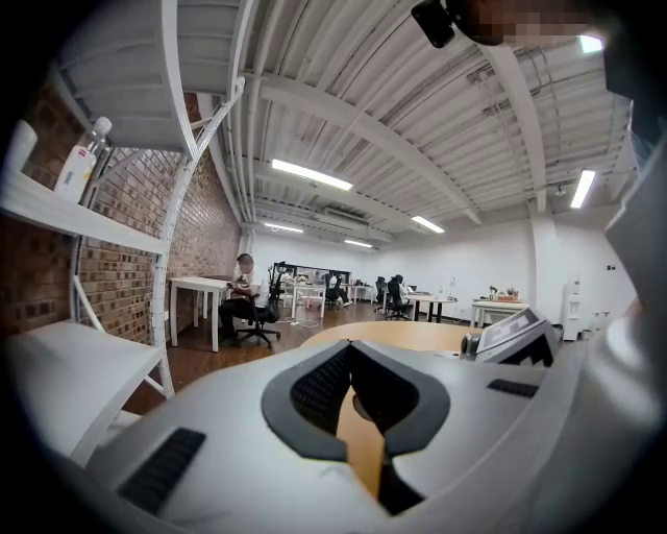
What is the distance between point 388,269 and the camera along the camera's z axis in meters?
5.230

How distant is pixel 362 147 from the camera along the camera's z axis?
6.372 feet

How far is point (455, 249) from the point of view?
3.630 metres

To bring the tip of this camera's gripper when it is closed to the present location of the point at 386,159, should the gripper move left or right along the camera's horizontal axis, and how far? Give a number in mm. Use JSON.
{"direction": "right", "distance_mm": 653}

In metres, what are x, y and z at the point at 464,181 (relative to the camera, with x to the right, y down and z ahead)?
(2.203, -1.514, 2.244)

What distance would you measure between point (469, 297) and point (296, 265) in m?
4.751

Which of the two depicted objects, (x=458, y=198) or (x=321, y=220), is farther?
(x=321, y=220)

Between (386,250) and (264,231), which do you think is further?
(386,250)

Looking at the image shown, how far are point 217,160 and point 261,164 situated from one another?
82.7 centimetres

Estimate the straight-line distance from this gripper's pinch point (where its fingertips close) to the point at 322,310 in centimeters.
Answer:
342.3

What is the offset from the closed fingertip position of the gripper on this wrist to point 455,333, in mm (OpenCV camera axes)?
(563, 292, 550)

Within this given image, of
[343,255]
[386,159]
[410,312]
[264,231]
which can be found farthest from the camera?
[343,255]

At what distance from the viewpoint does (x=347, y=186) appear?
208.7 cm

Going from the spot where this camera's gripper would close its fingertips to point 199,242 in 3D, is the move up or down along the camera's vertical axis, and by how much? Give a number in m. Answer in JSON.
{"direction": "up", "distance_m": 0.369}

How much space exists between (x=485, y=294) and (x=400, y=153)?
356.8 cm

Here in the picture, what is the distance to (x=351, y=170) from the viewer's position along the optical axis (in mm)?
2472

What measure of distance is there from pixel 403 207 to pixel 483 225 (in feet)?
6.870

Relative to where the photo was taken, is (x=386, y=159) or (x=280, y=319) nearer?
(x=386, y=159)

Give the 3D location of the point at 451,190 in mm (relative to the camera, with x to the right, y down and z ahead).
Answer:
(1872, -1290, 2247)

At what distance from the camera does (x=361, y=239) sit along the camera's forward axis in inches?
205.59

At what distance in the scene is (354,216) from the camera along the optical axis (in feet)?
13.473

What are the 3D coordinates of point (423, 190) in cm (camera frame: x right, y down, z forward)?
(159.3, -148.2, 275.0)

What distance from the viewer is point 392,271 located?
5.147 m

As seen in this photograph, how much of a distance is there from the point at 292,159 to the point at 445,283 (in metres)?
4.471

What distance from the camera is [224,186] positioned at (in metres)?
2.138

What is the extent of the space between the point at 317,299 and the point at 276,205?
289.9 centimetres

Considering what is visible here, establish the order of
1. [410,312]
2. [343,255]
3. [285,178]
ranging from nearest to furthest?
[285,178], [410,312], [343,255]
